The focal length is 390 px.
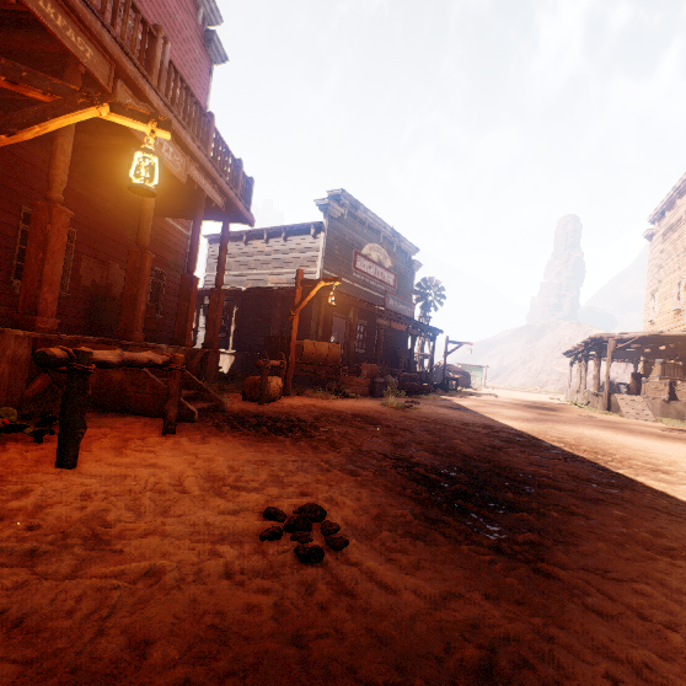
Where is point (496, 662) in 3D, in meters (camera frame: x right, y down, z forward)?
(0.57, 1.17, 1.42)

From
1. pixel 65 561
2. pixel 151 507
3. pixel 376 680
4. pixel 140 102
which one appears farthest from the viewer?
pixel 140 102

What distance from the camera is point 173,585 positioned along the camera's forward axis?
1.69 m

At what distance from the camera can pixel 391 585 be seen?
6.11 feet

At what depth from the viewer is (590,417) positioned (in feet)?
46.1

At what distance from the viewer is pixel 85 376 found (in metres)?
3.11

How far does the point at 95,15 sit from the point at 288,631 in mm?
6628

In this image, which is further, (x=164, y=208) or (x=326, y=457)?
(x=164, y=208)

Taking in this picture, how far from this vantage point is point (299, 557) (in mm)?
2017

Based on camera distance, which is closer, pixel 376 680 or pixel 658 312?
pixel 376 680

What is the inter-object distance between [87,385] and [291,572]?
2254 millimetres

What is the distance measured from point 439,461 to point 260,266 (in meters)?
16.9

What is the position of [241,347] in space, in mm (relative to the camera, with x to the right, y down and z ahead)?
(-5001, 212, 19881)

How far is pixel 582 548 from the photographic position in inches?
97.1

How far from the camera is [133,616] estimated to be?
1.51 meters

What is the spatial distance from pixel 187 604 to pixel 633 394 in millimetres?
24342

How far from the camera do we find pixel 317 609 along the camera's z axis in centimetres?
165

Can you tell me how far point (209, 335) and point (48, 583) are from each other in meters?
9.54

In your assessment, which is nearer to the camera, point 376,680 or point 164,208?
point 376,680

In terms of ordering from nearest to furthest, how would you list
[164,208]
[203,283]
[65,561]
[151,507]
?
[65,561] → [151,507] → [164,208] → [203,283]

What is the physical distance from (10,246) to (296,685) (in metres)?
9.40

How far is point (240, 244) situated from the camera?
68.0 feet

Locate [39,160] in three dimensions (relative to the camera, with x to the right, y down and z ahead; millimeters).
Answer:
(-6043, -3657, 8216)
